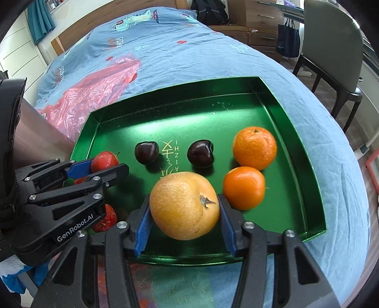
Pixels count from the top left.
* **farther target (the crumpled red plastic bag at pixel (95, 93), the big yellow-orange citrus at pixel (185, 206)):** the crumpled red plastic bag
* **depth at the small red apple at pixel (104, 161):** 13.8 centimetres
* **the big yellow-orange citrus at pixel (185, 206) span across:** 4.8 centimetres
